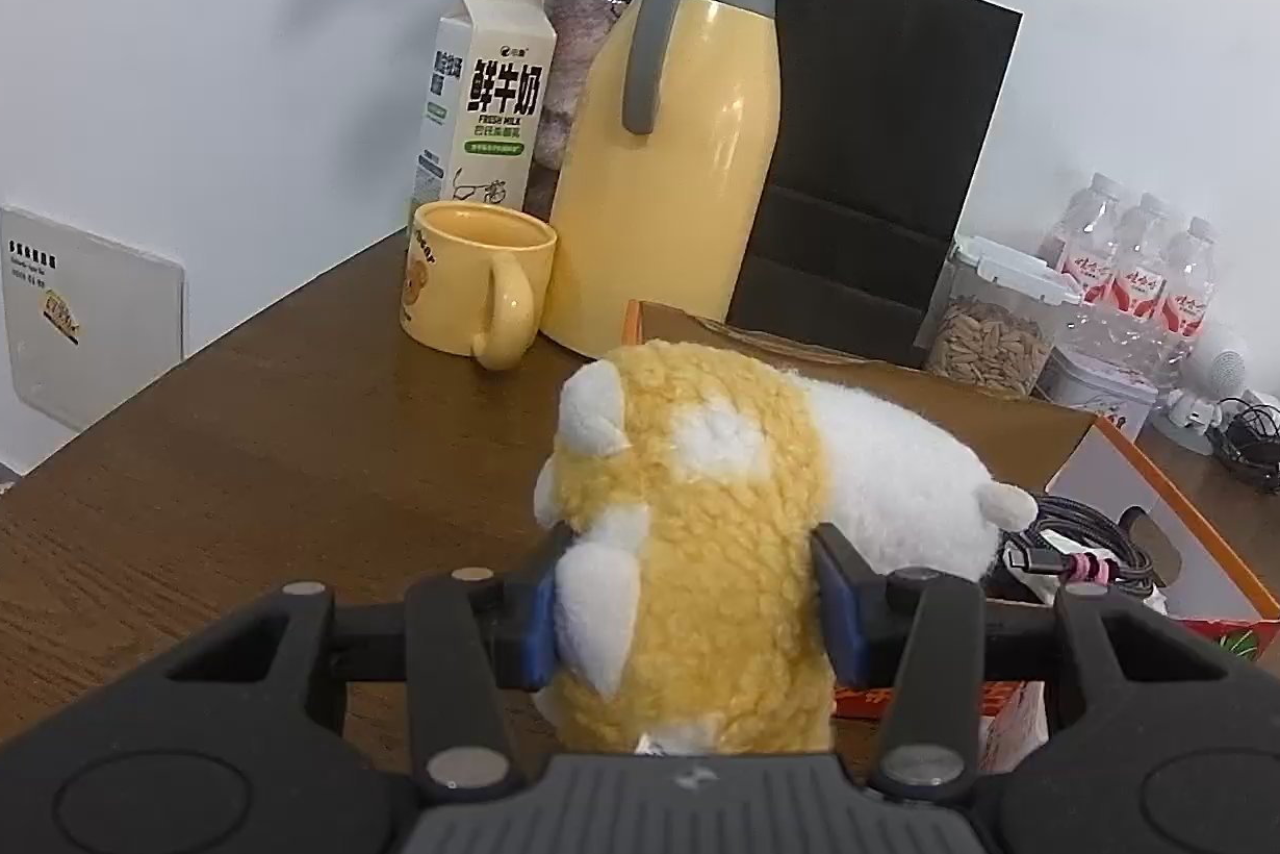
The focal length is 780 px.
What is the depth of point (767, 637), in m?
0.126
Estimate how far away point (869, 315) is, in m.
0.639
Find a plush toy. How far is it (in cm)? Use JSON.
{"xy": [694, 469], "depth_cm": 13.7}
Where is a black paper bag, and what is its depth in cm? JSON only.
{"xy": [891, 64], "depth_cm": 57.5}
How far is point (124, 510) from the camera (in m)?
0.259
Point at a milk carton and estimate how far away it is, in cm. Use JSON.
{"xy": [492, 59], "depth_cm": 52.8}
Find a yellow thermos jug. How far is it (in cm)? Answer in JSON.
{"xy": [677, 116], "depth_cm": 46.0}
